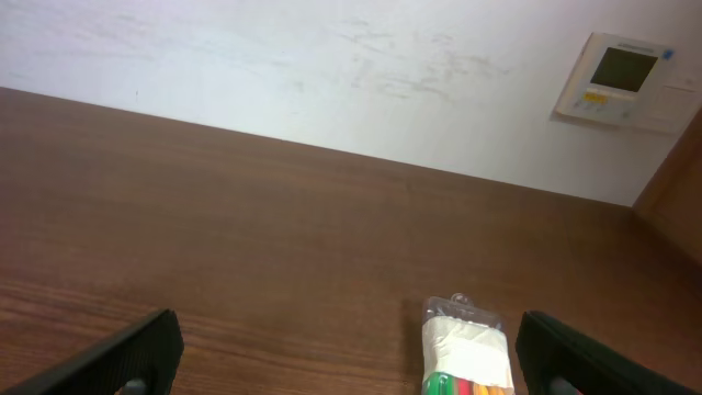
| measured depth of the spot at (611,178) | 64.9 cm |
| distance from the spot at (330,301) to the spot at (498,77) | 45.2 cm |
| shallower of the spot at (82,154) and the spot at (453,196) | the spot at (82,154) |
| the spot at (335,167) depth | 57.3 cm |
